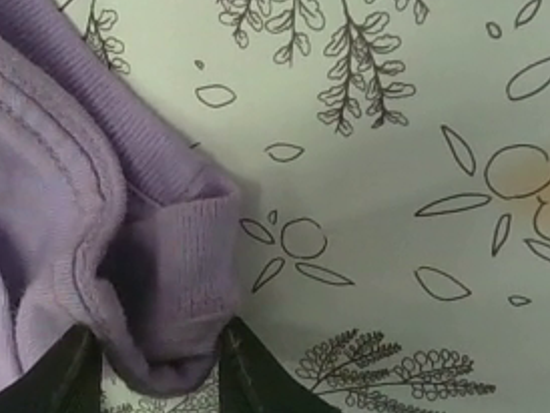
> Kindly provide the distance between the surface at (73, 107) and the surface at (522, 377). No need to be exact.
approx 9 cm
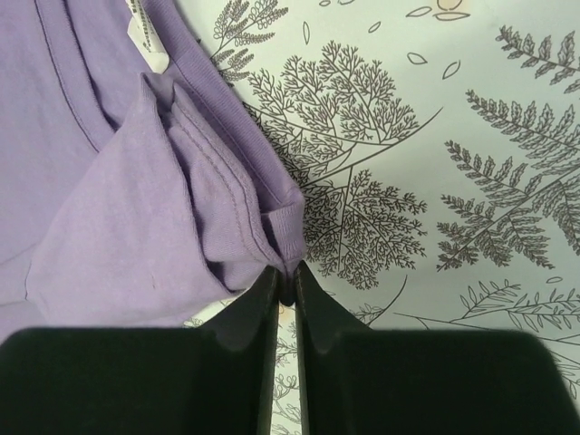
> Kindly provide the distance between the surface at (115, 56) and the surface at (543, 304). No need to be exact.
approx 22 cm
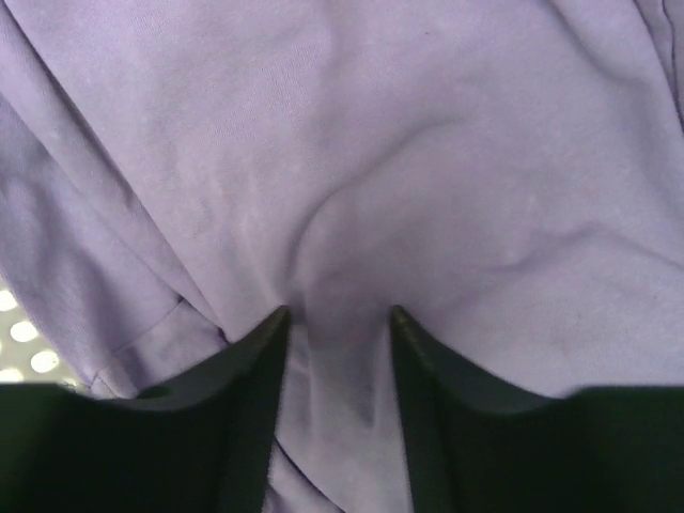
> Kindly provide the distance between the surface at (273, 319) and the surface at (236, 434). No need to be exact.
approx 6 cm
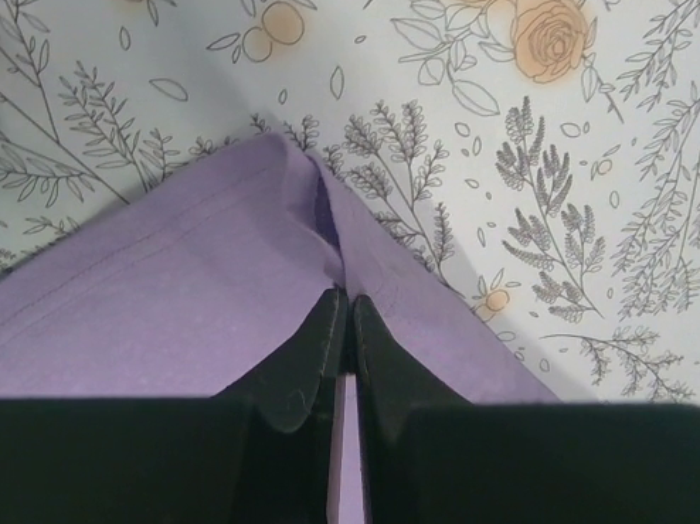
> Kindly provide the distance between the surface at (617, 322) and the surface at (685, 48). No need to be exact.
approx 12 cm
